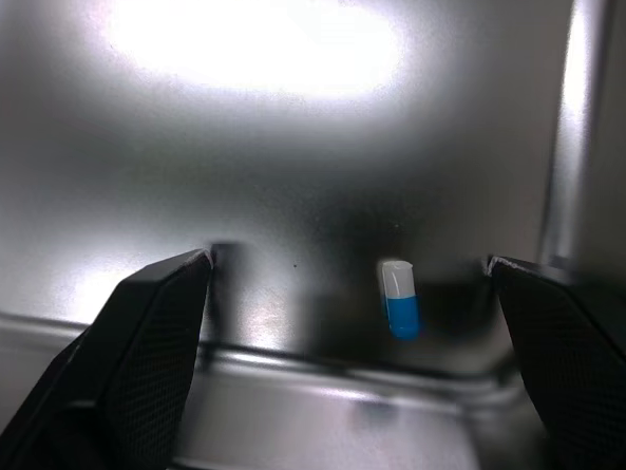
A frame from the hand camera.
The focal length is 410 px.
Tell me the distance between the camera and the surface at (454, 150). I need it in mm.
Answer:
97mm
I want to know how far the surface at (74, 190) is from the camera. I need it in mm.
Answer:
103mm
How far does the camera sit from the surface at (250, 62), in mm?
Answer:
98mm
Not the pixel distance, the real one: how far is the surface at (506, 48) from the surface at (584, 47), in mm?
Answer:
19mm
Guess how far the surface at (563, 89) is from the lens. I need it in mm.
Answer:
96mm
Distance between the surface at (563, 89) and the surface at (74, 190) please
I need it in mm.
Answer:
122mm
